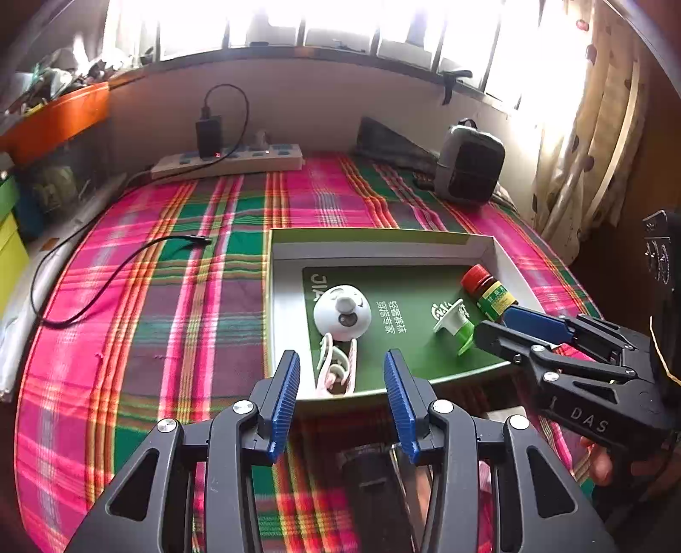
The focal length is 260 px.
Q1. Versus the woven plaid cloth near <171, 340>, is the white power strip further right or further left in the image?
A1. right

Q2. Would a 67 mm gap between the fingers be too small for the white round toy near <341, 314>? True or false?
A2. False.

Q3. With respect to the white power strip, where is the woven plaid cloth near <171, 340> in depth from the camera: farther or closer?
A3. closer

Q4. Left or right: which way does the woven plaid cloth near <171, 340> travel to reach the white round toy in this shot?
A4. right

